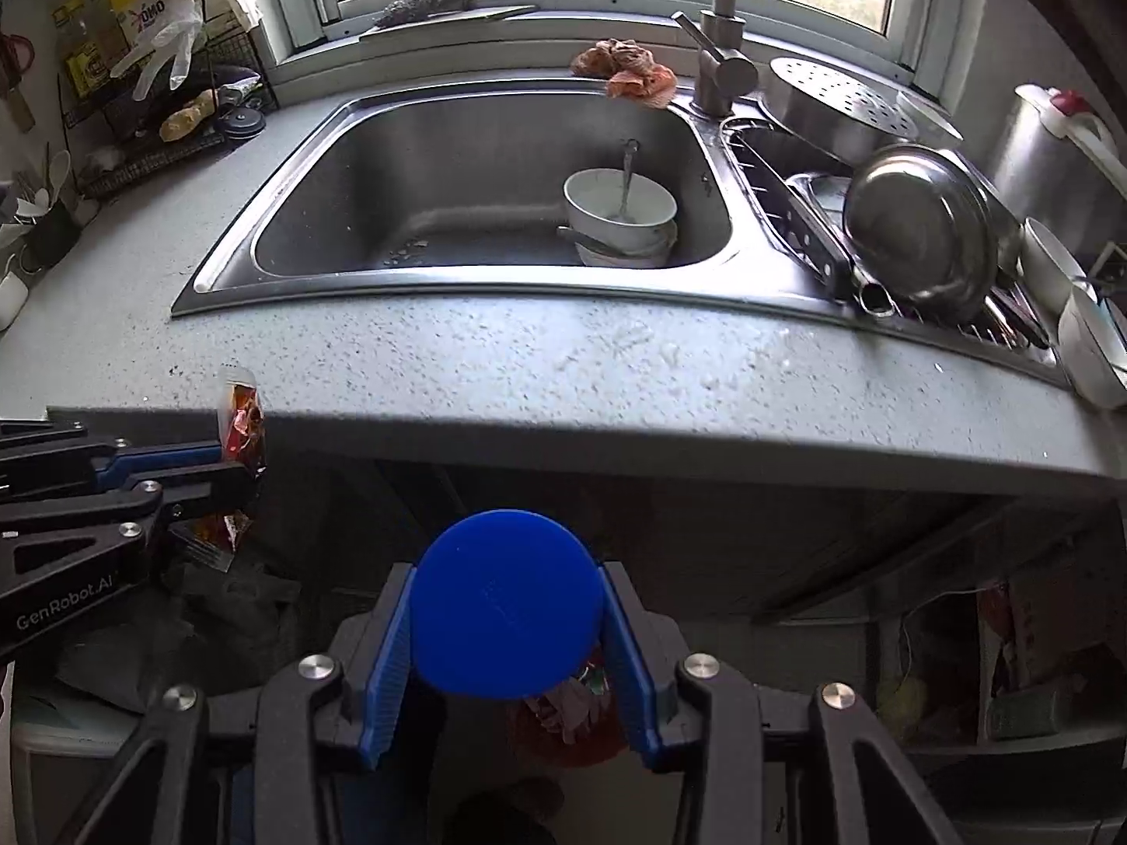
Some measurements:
Depth relative to the camera, the blue cap at column 507, row 595 vs the white bowl at column 593, row 192: closer or farther?
=> closer
Would the blue cap at column 507, row 595 turn out too wide for fingers spreading to 0.1 m? (Y/N)
=> N
Judging by the image, which way, down or up, should the blue cap at column 507, row 595 go to reach the white bowl at column 593, row 192?
=> up
